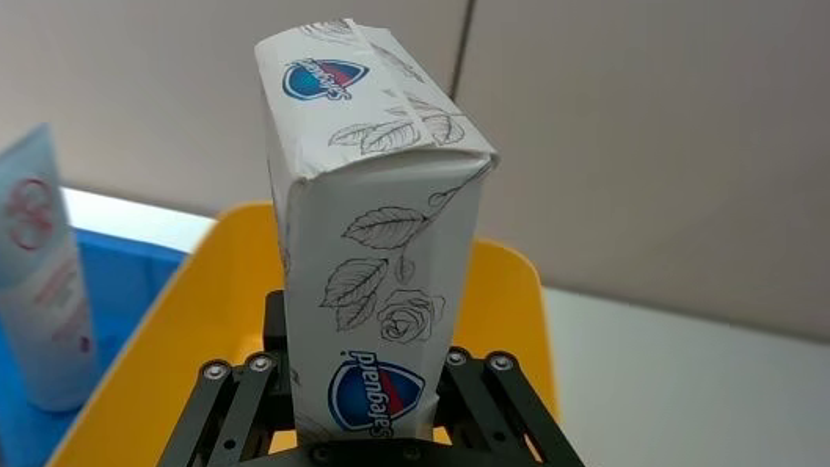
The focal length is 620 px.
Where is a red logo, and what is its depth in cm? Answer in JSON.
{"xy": [30, 204], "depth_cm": 30.6}
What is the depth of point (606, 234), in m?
0.489
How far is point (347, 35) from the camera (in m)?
0.139
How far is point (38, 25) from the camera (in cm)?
50.1
